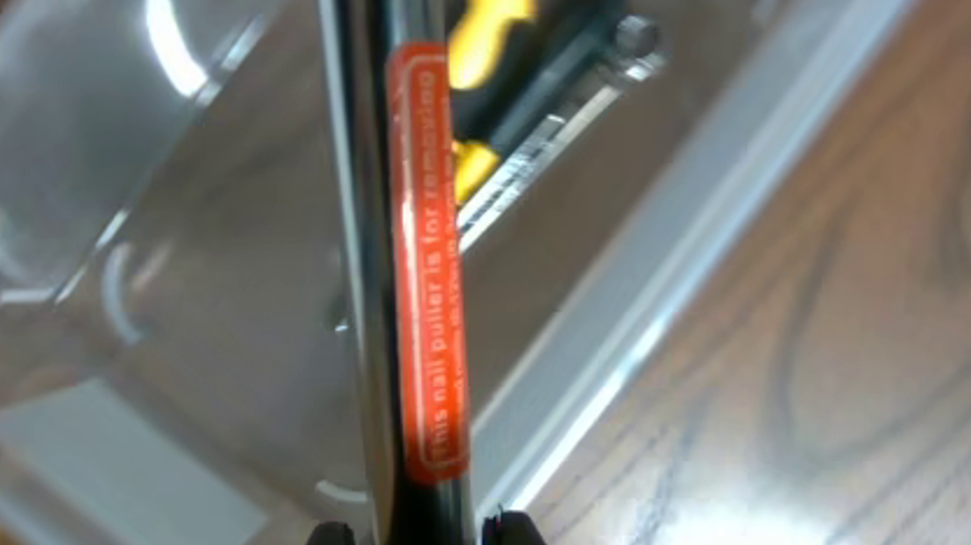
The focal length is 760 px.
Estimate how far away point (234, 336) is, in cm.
29.3
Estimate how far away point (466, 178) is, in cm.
27.7
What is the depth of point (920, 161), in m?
0.283
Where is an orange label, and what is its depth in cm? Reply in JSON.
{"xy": [427, 238], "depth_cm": 7.6}
